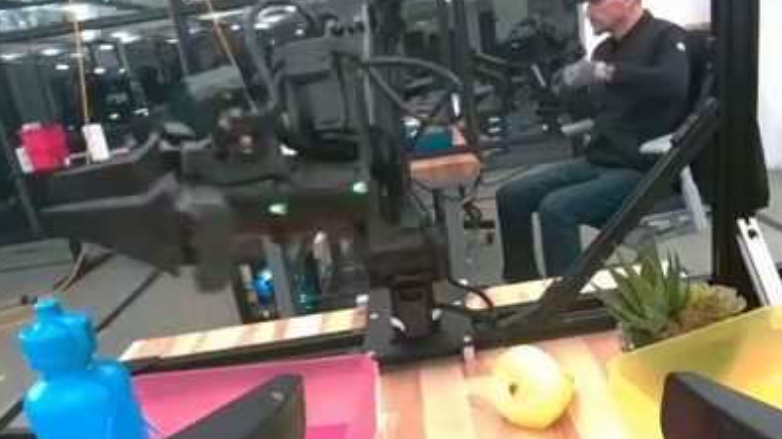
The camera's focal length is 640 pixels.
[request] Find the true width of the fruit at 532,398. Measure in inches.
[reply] approximately 2.8in
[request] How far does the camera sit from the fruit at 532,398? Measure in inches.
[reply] approximately 21.6in
